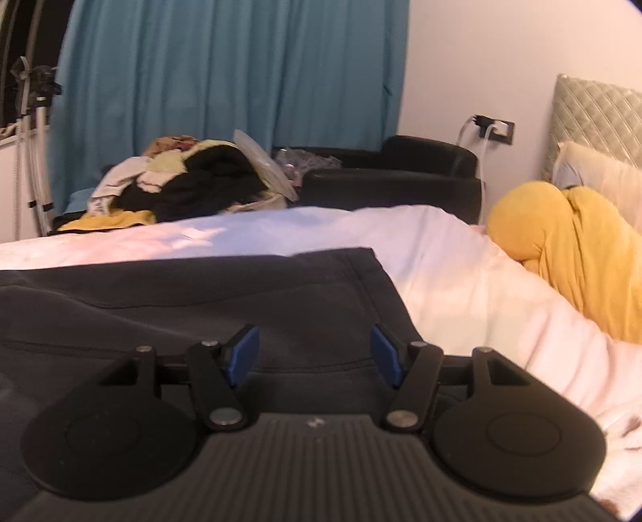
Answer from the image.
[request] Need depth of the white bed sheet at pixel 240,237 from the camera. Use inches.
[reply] 13.6
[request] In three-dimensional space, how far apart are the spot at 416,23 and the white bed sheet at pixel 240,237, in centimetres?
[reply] 162.3
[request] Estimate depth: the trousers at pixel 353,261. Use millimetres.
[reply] 272
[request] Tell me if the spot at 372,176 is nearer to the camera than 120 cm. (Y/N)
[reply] Y
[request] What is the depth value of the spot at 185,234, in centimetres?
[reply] 34.3
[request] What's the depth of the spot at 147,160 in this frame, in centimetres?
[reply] 96.8
